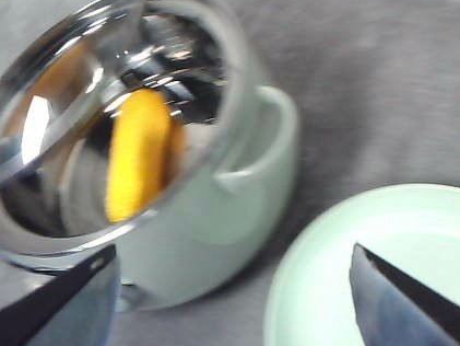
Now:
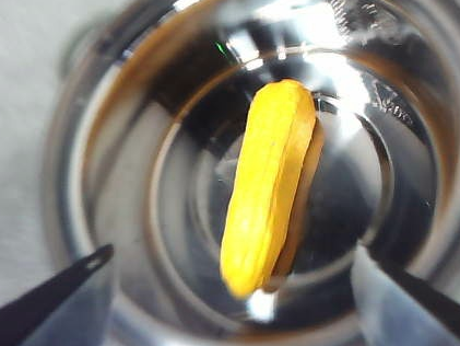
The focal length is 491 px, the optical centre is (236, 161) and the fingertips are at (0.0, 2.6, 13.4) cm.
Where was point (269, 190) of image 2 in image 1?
[135, 154]
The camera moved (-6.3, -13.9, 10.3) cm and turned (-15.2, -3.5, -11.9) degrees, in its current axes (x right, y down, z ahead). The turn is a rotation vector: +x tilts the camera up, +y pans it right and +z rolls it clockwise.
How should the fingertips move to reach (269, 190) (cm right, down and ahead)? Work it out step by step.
Same point in image 1: (135, 154)
Lens distortion: small
Without the rotation = (135, 154) rotated by (15.2, 3.5, 11.9) degrees = (180, 3)
Disparity in y = 3 - 190 = -187 px
Pixels from centre = 3 - 161 = -158 px
Depth = (focal length * move down - pixels from centre * move ahead) / disparity = (491 * (-13.9) - (-158) * 10.3) / (-187) = (-6824.9 - (-1627.4)) / (-187) = -5197.5 / (-187) = 27.8 cm
Right of the camera = (x - centre x) * depth / focal length = (269 - 236) * 27.8 / 491 = 1.9 cm
Down from the camera = (y - centre y) * depth / focal length = (190 - 161) * 27.8 / 491 = 1.6 cm
From the fingertips = (right, down, depth) - fingertips = (1.9, 1.6, 27.8) - (0.0, 2.6, 13.4) = (1.9, -1.0, 14.4) cm
Between the fingers? no
